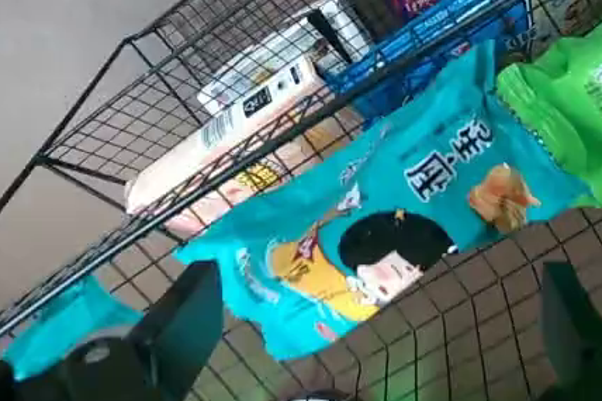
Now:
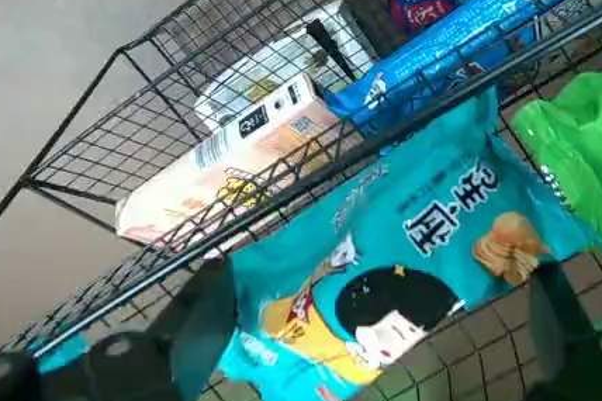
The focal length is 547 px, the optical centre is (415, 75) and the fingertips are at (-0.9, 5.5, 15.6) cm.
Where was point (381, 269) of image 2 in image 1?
[383, 213]
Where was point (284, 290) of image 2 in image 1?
[290, 236]
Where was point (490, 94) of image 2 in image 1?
[488, 57]
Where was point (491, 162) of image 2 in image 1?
[487, 118]
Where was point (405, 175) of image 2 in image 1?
[406, 128]
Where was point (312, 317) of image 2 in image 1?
[317, 256]
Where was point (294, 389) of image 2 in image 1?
[294, 325]
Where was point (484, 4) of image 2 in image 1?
out of view
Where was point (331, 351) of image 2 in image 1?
[332, 287]
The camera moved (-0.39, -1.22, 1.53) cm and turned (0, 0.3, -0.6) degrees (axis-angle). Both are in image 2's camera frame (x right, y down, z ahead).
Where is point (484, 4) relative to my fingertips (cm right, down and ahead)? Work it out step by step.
Same point in image 1: out of view, so can't triangulate
Depth by eye ≈ 30.9 cm
Right of the camera = (x - centre x) · depth / focal length = (484 - 415) · 30.9 / 547 = 3.9 cm
Down from the camera = (y - centre y) · depth / focal length = (4 - 75) · 30.9 / 547 = -4.0 cm
From the fingertips = (right, down, depth) - fingertips = (3.9, -4.0, 30.9) - (-0.9, 5.5, 15.6) = (4.8, -9.5, 15.3) cm
Is that point where the fingertips would close? no
